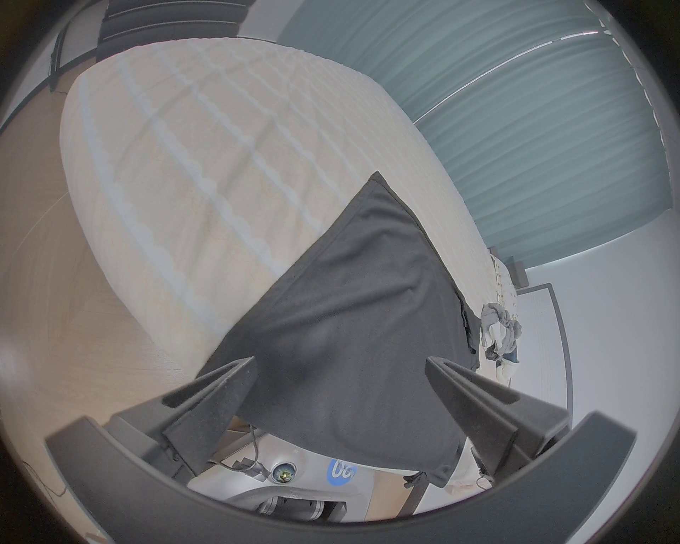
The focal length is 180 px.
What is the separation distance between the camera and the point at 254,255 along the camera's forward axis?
0.165m

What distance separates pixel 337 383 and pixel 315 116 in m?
0.428

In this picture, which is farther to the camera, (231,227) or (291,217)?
(291,217)

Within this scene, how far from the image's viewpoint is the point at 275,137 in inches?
8.32

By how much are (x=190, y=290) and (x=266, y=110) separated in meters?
0.276

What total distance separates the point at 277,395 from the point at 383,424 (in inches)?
6.18

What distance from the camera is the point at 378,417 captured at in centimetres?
19.6

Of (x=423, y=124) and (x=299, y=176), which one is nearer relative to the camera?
(x=299, y=176)

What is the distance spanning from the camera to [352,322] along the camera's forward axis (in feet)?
0.687

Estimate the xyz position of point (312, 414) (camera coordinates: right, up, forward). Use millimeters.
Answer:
(-26, -140, 152)

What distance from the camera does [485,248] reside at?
1.129 m

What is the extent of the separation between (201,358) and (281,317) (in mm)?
79

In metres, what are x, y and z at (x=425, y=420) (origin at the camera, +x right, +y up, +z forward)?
(0.151, -0.260, 0.249)

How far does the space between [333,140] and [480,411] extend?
0.386m

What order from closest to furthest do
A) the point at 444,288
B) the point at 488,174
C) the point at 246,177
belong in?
1. the point at 246,177
2. the point at 444,288
3. the point at 488,174

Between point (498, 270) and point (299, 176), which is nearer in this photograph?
point (299, 176)

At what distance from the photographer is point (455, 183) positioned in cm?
130.8

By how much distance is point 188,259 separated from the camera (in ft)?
0.416

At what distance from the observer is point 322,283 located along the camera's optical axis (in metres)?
0.198

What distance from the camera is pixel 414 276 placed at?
0.319 m

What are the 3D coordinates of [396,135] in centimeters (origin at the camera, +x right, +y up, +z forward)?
(20.8, 49.8, 55.9)

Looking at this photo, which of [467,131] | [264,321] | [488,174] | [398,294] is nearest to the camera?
[264,321]

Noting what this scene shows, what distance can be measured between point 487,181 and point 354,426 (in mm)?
1793
